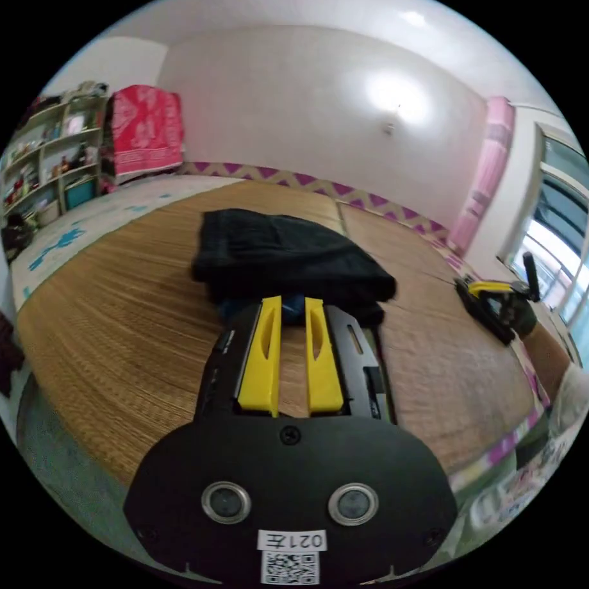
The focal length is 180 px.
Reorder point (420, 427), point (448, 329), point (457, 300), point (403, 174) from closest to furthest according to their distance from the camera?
point (420, 427), point (448, 329), point (457, 300), point (403, 174)

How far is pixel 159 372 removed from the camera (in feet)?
0.78

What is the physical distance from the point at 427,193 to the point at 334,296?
216.2 centimetres

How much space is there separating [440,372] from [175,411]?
0.58 metres

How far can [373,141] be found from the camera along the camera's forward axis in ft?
4.32

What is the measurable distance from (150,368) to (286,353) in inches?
9.74

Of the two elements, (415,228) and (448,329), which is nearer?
(448,329)

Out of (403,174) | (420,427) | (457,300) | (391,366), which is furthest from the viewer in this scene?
(403,174)

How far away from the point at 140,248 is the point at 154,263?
0.469ft

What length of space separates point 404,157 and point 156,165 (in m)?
2.67

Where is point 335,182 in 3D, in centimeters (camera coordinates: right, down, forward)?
(43.2, -118.4, 167.8)

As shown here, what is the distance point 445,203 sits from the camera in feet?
4.96

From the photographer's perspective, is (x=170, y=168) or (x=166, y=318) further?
(x=170, y=168)

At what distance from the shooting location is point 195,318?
1.101 feet

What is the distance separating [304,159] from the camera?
1.56 metres

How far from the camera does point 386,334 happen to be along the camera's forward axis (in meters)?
0.42

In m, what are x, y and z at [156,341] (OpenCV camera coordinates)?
(-0.260, 0.087, 0.274)

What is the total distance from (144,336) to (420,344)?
65.9 centimetres

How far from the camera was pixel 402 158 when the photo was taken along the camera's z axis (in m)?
1.35

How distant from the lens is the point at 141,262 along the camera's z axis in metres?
0.42

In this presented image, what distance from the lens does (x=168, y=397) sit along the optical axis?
0.21m

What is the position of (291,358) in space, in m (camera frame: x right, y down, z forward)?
(-0.005, 0.115, 0.313)

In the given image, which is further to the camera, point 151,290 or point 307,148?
point 307,148
